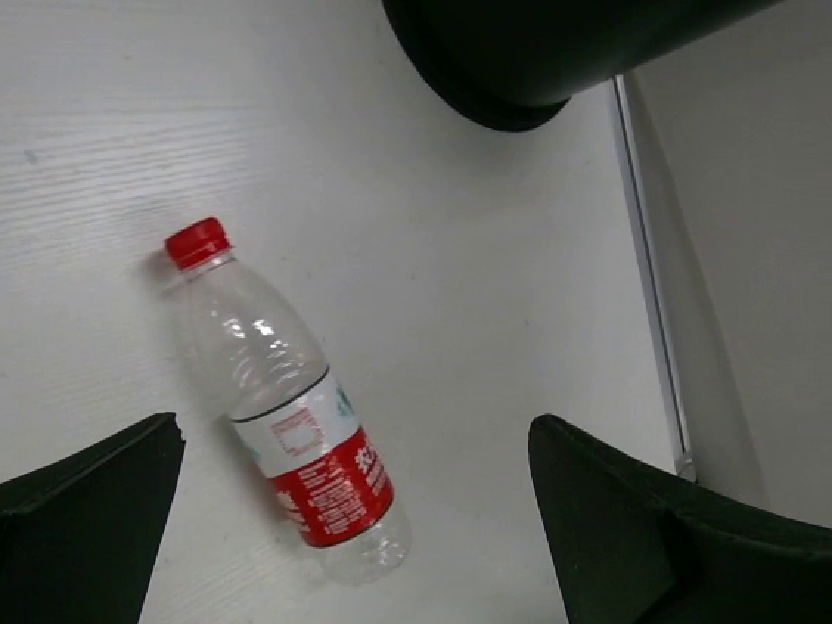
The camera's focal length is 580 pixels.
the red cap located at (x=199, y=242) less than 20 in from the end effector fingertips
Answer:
Yes
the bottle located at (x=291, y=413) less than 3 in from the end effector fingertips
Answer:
No
